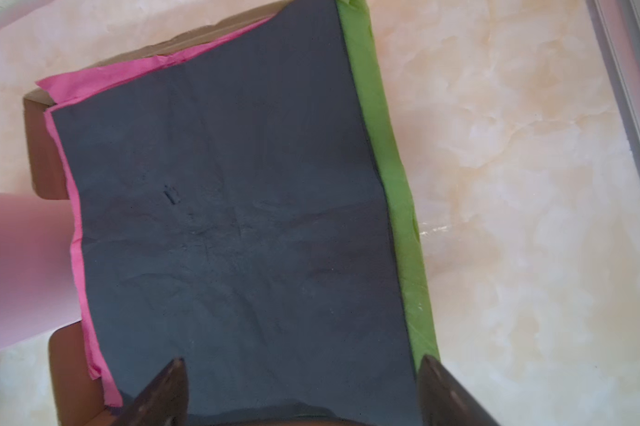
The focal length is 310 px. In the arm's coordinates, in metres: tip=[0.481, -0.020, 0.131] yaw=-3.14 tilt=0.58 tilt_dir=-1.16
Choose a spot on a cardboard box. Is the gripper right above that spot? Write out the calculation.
Cardboard box: at (85, 418)
Going straight down, the gripper lands at: (329, 311)
Offset right in the picture ≈ -0.162 m
Offset up in the picture ≈ -0.078 m
Picture right, in the arm's axes = (cos(yaw), sin(yaw)) = (cos(-3.14), sin(-3.14)) = (-1.000, -0.002)
Picture up, in the arm's axes = (-sin(yaw), cos(yaw)) = (0.002, -1.000)
Move = offset right · picture right + offset up · picture up = -0.162 · (-1.000, -0.002) + (-0.078) · (0.002, -1.000) = (0.162, 0.078) m
New position = tip + move = (0.481, -0.020) + (0.162, 0.078) = (0.643, 0.058) m
Length of the move = √(0.162² + 0.078²) = 0.180 m
Lined up (within 0.02 m)? 0.180 ≥ 0.02, so no
